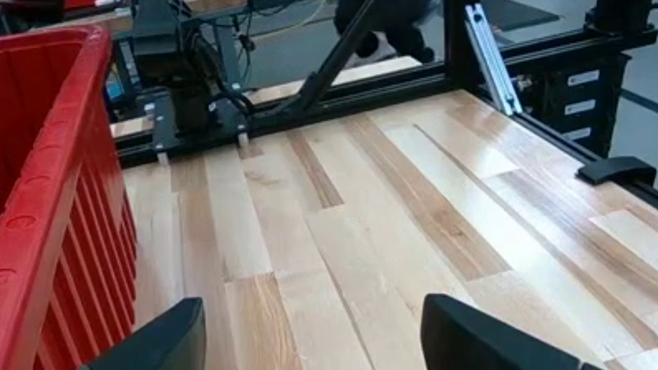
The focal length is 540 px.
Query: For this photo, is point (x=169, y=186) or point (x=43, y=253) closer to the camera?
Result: point (x=43, y=253)
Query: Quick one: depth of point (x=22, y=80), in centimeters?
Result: 47.8 centimeters
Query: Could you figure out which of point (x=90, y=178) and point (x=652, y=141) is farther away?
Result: point (x=652, y=141)
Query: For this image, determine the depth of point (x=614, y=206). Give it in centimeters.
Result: 50.5 centimeters
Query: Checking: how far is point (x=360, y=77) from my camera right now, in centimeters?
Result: 86.9 centimeters
